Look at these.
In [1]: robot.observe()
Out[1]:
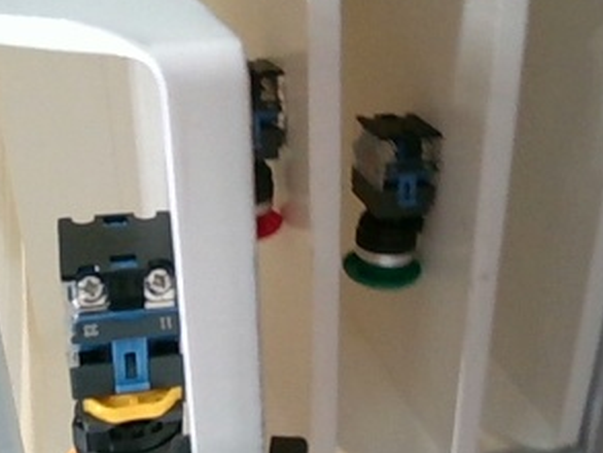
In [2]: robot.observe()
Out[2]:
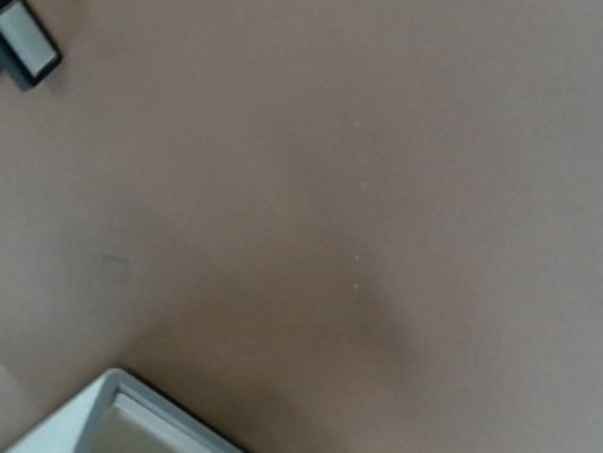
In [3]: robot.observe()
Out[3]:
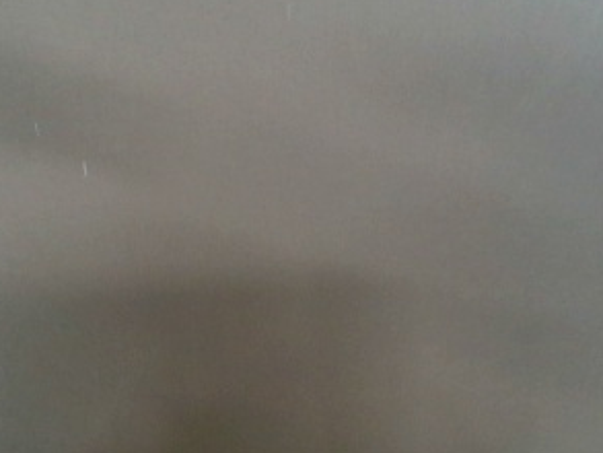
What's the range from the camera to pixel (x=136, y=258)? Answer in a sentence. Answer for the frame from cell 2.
I'd estimate 22.6 in.

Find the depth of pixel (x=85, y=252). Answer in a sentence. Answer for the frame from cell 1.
The depth is 7.9 in.

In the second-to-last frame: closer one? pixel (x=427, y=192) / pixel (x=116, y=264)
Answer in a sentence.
That would be pixel (x=427, y=192).

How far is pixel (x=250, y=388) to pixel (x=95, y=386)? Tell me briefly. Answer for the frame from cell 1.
About 2.9 in apart.

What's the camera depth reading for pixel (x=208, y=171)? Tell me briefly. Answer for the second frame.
Roughly 20.2 in from the viewpoint.

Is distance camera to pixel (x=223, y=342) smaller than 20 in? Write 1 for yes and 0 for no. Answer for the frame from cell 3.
1

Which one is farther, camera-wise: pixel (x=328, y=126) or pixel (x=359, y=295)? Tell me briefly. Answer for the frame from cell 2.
pixel (x=359, y=295)

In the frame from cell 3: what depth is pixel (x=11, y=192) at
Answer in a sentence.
Its depth is about 13.5 in.

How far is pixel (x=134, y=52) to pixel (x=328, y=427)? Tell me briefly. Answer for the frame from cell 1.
Around 10.5 in.

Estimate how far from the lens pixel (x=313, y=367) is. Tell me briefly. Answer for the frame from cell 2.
Roughly 24.0 in from the viewpoint.

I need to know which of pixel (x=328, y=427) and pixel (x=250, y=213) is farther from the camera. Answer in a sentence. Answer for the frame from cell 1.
Pixel (x=328, y=427) is further.

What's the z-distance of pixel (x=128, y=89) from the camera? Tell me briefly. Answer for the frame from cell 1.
15.9 in or so.

